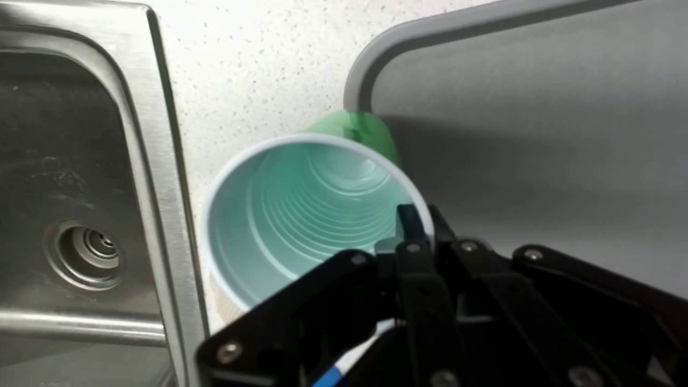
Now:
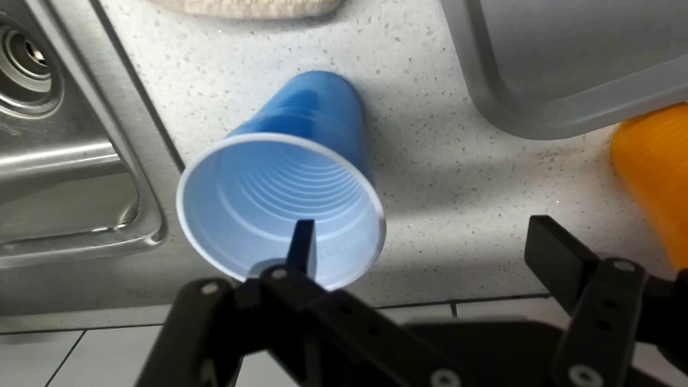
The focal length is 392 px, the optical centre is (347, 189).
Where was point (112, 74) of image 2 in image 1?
[195, 338]
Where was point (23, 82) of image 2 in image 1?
[90, 259]
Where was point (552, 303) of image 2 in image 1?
out of view
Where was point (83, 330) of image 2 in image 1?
out of view
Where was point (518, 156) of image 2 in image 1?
out of view
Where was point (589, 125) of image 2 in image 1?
out of view
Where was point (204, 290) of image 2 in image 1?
on the gripper
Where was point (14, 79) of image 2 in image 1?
[83, 256]
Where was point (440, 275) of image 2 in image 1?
out of view
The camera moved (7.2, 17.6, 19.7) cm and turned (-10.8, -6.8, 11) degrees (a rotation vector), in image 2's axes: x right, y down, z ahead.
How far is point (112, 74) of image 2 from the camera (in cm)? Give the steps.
Match in image 1: (195, 338)
Lens distortion: small
Without the rotation = (195, 338) rotated by (10.8, 6.8, -11) degrees = (274, 274)
Shift in y = 274 - 74 = 200 px
Pixels from centre = 274 - 189 = 85 px
Depth = (focal length × move down - pixels from centre × move ahead) / shift = (392 × 17.6 - 85 × 19.7) / 200 = (6899.2 - 1674.5) / 200 = 5224.7 / 200 = 26.1 cm
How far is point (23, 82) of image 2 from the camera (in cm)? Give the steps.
Match in image 1: (90, 259)
Lens distortion: small
Without the rotation = (90, 259) rotated by (10.8, 6.8, -11) degrees = (166, 222)
Shift in x = 166 - 23 = 143 px
Pixels from centre = 166 - 347 = -181 px
Depth = (focal length × move right - pixels from centre × move ahead) / shift = (392 × 7.2 - (-181) × 19.7) / 143 = (2822.4 - (-3565.7)) / 143 = 6388.1 / 143 = 44.7 cm
